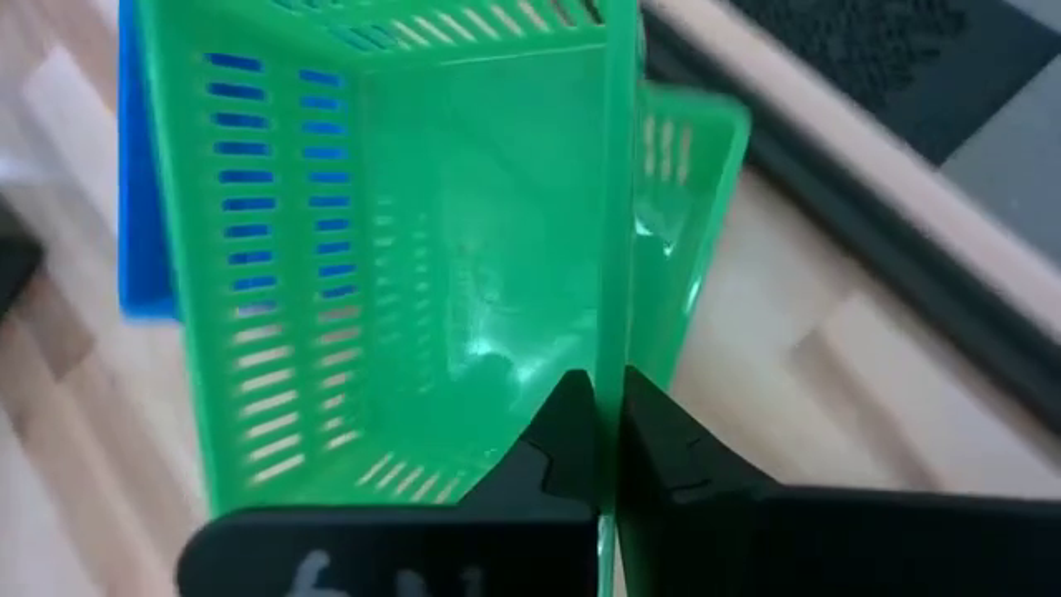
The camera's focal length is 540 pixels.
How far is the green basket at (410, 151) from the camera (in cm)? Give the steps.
True size ≈ 16.5 cm
Edges: (174, 257), (714, 233)
Apparent size = √((714 - 174)² + (257 - 233)²) = 541 px
Distance = focal length · true size / apparent size = 540 · 16.5 / 541 = 16.5 cm
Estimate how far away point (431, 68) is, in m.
0.164
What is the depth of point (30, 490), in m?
0.325
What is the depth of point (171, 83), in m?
0.129
